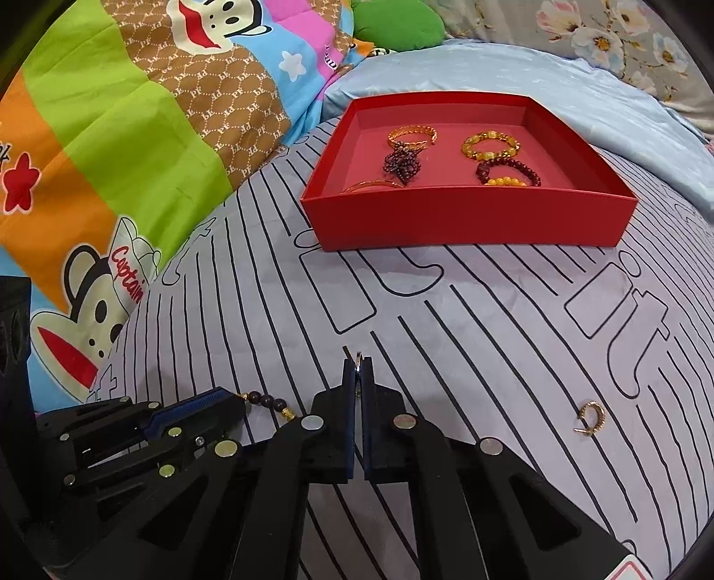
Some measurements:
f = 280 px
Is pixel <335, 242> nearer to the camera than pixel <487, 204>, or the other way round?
pixel <487, 204>
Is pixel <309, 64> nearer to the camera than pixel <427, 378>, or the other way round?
pixel <427, 378>
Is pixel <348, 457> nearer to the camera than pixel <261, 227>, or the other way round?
pixel <348, 457>
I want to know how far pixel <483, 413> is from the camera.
120 millimetres
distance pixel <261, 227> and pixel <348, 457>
223 millimetres
